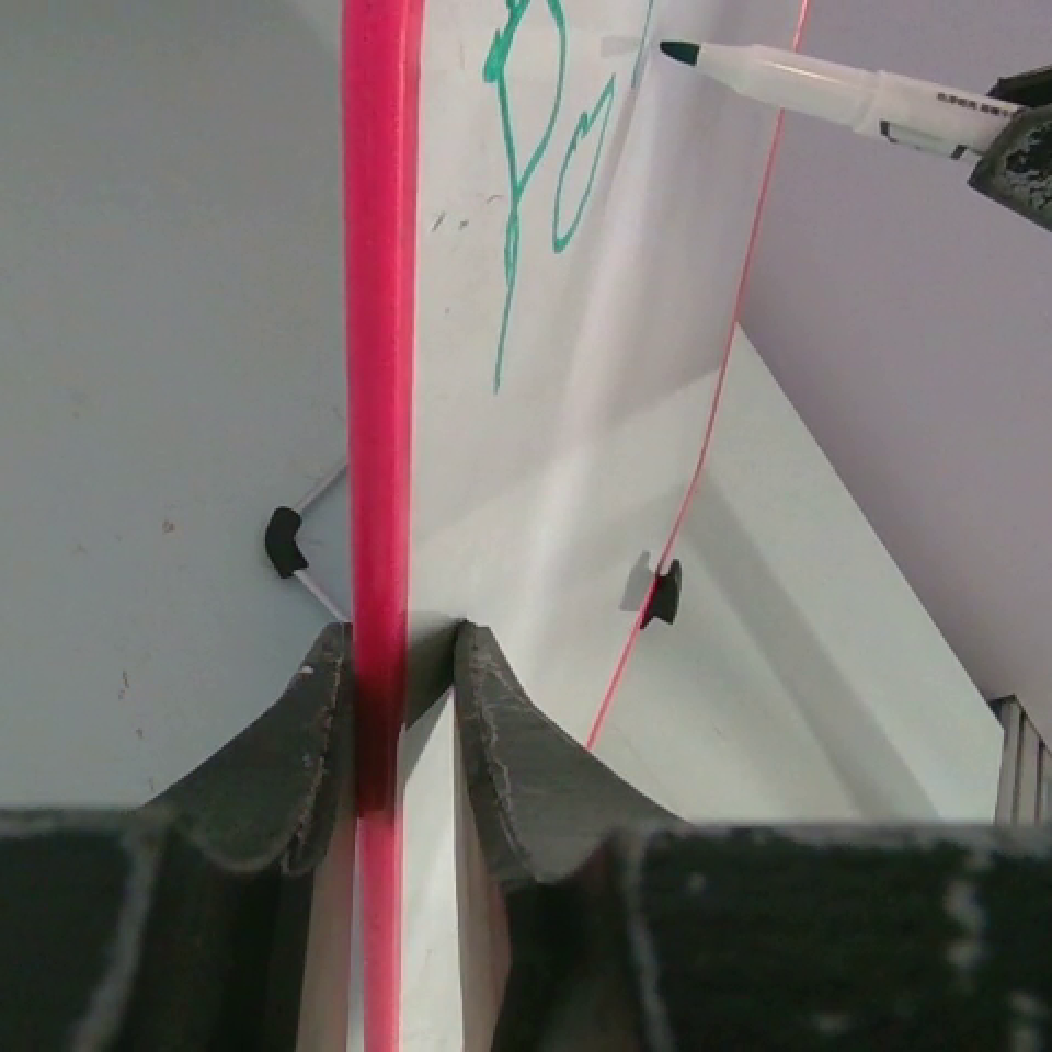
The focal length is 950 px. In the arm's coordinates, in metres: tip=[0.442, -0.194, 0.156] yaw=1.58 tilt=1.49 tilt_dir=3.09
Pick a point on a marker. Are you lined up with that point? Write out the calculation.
Marker: pixel (936, 119)
Where the gripper would land if lowered straight down: (61, 853)
Error right in the picture ≈ 0.045 m
Error up in the picture ≈ 0.079 m
Picture right, in the arm's axes = (cos(yaw), sin(yaw)) = (cos(1.58), sin(1.58)) = (-0.009, 1.000)
Picture up, in the arm's axes = (-sin(yaw), cos(yaw)) = (-1.000, -0.009)
Move = error right · picture right + error up · picture up = 0.045 · (-0.009, 1.000) + 0.079 · (-1.000, -0.009) = (-0.079, 0.044) m
Goal = tip + move = (0.442, -0.194) + (-0.079, 0.044) = (0.363, -0.150) m
Distance to move = √((-0.079)² + 0.044²) = 0.090 m
Lined up (within 0.02 m)? 0.090 ≥ 0.02, so no
